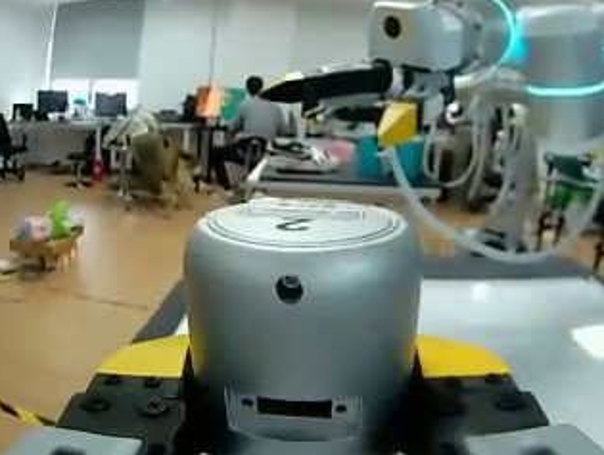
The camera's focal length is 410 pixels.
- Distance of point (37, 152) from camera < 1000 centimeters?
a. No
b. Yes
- b
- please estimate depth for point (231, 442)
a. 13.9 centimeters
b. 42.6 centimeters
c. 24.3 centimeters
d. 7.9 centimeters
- d
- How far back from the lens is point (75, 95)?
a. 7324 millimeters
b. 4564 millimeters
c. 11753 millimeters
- b
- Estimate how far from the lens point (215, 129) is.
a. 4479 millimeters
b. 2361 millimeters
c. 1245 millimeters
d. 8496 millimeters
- a
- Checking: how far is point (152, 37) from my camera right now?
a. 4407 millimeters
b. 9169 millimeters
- a
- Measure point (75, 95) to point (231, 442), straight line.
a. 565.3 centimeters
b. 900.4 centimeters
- a
